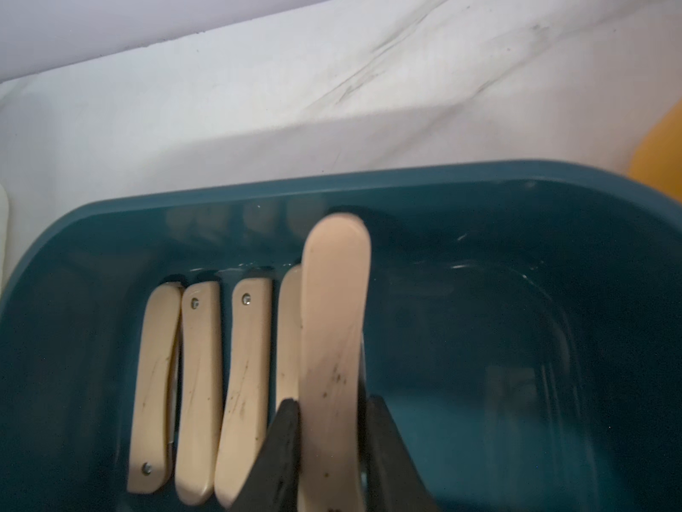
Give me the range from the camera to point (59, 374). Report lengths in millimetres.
About 131 millimetres.
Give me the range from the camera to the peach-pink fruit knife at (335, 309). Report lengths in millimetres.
About 93 millimetres.
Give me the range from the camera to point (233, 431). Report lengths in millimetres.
About 137 millimetres.
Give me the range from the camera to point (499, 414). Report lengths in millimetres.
About 124 millimetres.
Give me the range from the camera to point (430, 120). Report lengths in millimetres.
About 160 millimetres.
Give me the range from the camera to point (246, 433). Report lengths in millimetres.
About 135 millimetres.
